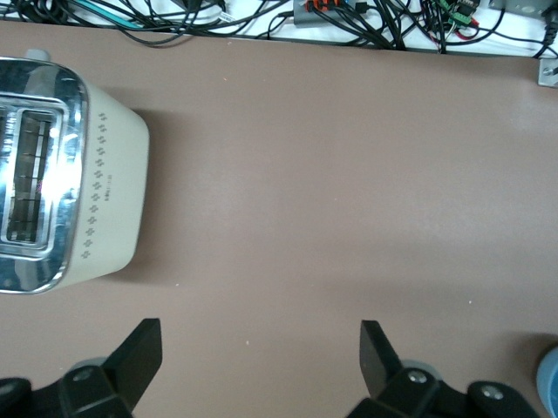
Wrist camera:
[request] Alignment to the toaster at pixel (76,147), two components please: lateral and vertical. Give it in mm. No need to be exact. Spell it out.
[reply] Left two hundred five millimetres, up one hundred fourteen millimetres.
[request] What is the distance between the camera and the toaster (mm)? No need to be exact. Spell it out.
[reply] Three hundred fifty-one millimetres.
